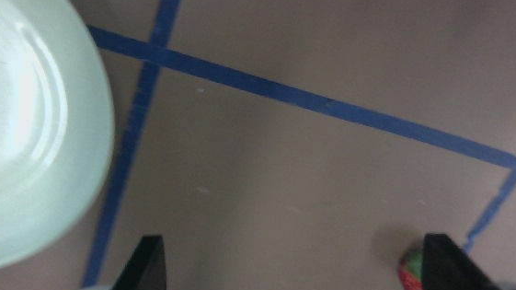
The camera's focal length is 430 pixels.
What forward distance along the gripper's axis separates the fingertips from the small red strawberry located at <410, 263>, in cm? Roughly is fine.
12 cm.
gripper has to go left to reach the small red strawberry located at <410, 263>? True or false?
False.
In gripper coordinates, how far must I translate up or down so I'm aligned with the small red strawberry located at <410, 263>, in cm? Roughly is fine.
7 cm down.
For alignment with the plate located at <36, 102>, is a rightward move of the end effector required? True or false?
False.
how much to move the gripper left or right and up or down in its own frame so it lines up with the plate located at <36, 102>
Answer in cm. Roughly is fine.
13 cm left / 4 cm up.
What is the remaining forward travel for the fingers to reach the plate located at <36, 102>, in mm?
71 mm.
